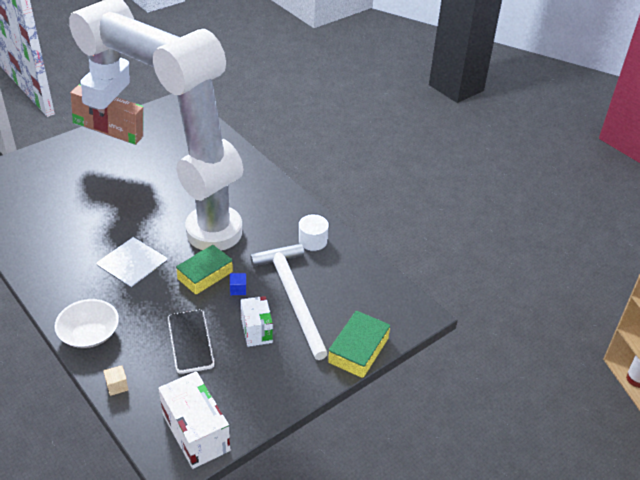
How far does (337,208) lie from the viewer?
10.599ft

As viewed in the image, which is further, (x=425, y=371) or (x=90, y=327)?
(x=425, y=371)

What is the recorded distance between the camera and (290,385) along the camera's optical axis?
4.901 feet

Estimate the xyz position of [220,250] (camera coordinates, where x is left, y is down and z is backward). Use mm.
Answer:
(205, 22, -1694)

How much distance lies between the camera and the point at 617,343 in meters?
2.667

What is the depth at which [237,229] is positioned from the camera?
1.746 meters

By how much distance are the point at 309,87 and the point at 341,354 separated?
2.537 metres

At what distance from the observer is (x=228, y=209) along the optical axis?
1.728 meters

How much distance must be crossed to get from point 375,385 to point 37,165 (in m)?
1.252

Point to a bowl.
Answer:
(86, 323)

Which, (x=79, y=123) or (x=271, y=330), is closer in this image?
(x=271, y=330)

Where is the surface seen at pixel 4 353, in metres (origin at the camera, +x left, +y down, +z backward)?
(1.018, 0.366, -2.646)

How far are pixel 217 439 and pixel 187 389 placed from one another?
3.97 inches

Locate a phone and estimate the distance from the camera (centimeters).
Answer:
(190, 341), 155.0 centimeters

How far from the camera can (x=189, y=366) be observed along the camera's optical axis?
150.7cm

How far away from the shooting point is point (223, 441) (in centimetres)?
135.9

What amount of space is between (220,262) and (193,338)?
0.604 ft

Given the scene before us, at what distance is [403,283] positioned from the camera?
5.557ft

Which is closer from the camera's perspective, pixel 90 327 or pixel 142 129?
pixel 90 327
